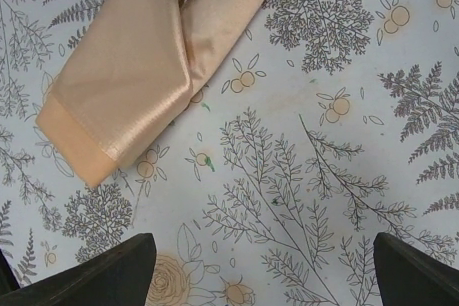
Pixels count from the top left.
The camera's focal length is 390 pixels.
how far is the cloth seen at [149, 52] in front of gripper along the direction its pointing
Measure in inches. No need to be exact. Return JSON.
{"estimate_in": 5}

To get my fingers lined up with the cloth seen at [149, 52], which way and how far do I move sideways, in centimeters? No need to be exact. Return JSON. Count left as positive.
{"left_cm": 7}

